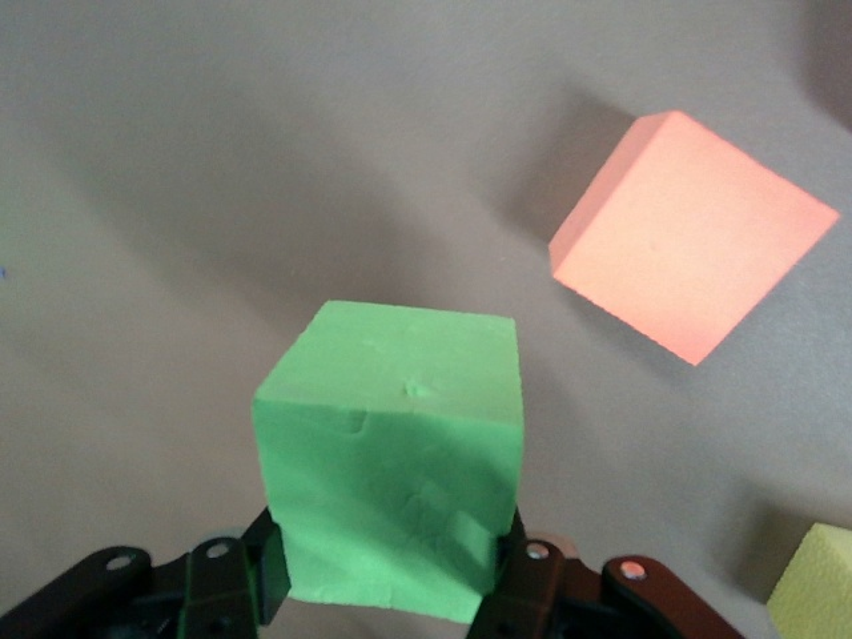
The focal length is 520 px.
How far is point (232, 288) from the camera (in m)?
0.262
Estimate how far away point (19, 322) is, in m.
0.293
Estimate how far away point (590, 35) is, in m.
0.199
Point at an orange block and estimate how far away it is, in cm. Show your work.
Position in the image: (684, 229)
Opposite edges: (632, 325), (743, 153)
Size in the image = √((743 − 632)² + (325 − 153)²) = 205 px
Actual size ≈ 6.1 cm
Distance from the camera = focal length × actual size ÷ size in the image = 520 × 6.1 ÷ 205 = 15.5 cm
